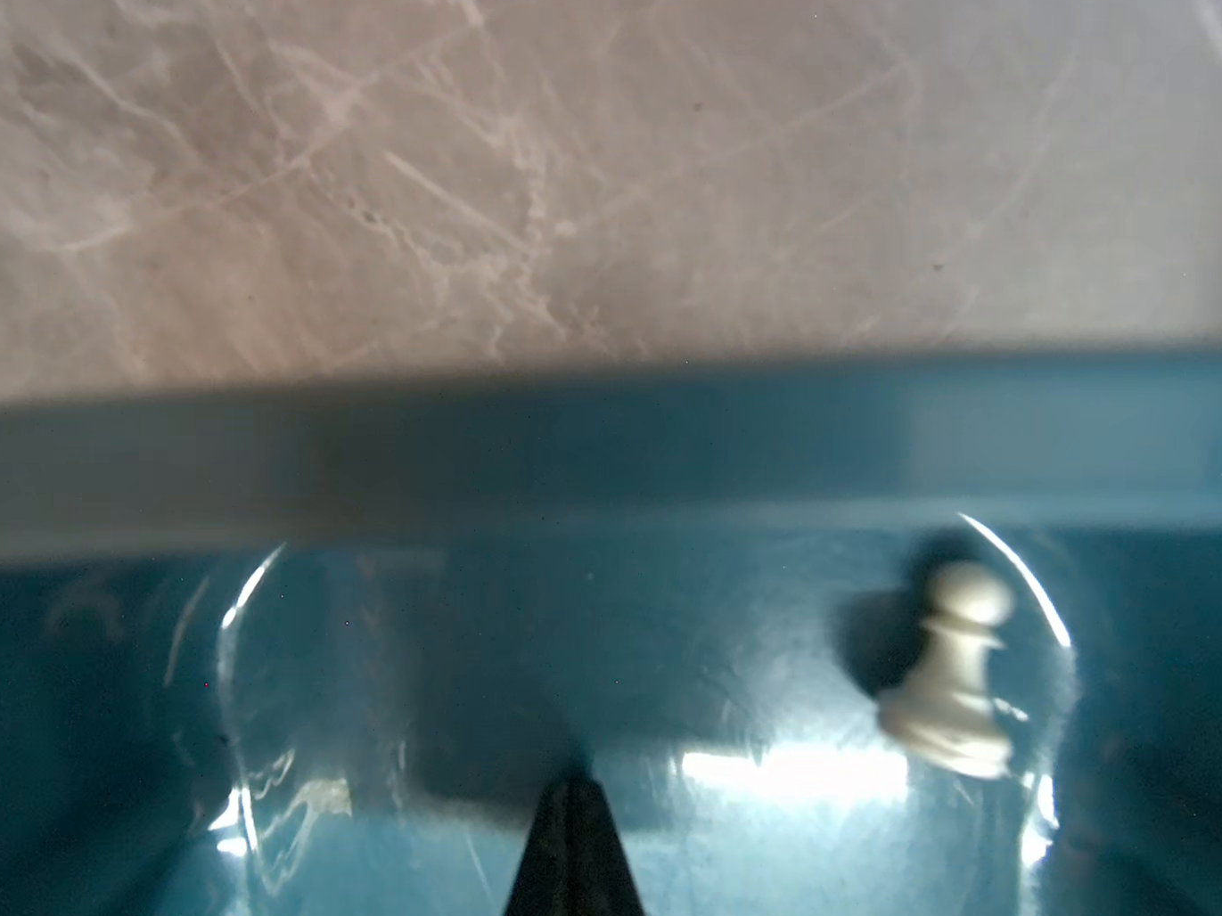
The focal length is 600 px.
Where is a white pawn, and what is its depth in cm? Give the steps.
Pixel: (937, 714)
Endpoints: (936, 764), (1003, 582)
Size in the image = sqrt((1003 - 936)^2 + (764 - 582)^2) = 194 px
Actual size: about 2.7 cm
Depth = focal length * actual size / size in the image = 600 * 2.7 / 194 = 8.4 cm
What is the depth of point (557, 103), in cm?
7.9
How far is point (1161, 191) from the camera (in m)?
0.077
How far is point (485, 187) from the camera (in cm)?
8.2
